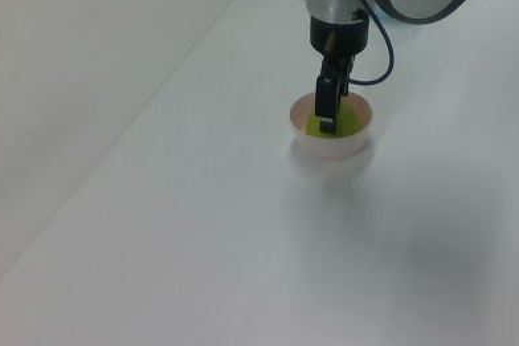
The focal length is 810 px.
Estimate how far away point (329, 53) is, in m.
1.002
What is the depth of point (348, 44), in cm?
99.1
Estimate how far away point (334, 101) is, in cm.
100.4
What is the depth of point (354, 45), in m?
0.996
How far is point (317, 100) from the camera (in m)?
1.009
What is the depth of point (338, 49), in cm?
99.5
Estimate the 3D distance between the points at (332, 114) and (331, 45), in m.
0.088
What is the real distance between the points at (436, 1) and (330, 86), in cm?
20.9
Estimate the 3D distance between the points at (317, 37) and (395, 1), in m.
0.180
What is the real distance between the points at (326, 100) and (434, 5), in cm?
22.3
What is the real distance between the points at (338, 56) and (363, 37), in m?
0.039
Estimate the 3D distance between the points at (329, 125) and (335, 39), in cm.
12.5
